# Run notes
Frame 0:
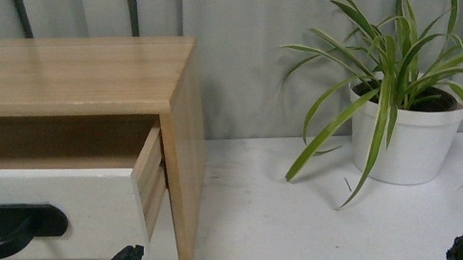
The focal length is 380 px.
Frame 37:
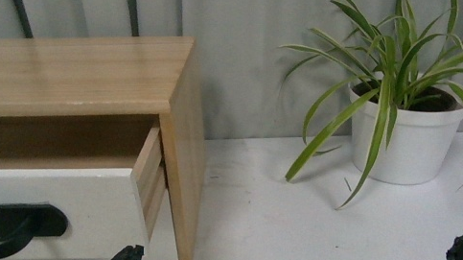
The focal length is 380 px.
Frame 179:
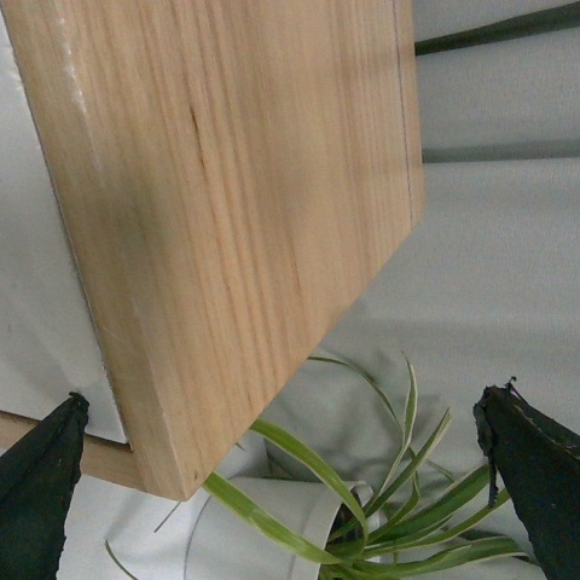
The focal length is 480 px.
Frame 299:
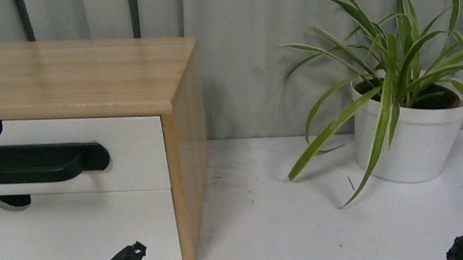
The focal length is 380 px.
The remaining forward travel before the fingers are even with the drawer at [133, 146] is 23.1 cm.
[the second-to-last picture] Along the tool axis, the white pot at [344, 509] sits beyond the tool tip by 18.2 cm.
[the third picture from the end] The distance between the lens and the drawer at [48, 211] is 26.3 cm.
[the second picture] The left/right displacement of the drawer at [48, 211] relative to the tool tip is 14.7 cm left.
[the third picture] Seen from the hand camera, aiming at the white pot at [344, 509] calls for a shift down.
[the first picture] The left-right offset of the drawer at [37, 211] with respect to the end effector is 15.4 cm left.
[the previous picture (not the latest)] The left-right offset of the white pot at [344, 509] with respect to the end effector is 9.3 cm right.
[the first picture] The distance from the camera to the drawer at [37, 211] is 26.3 cm.
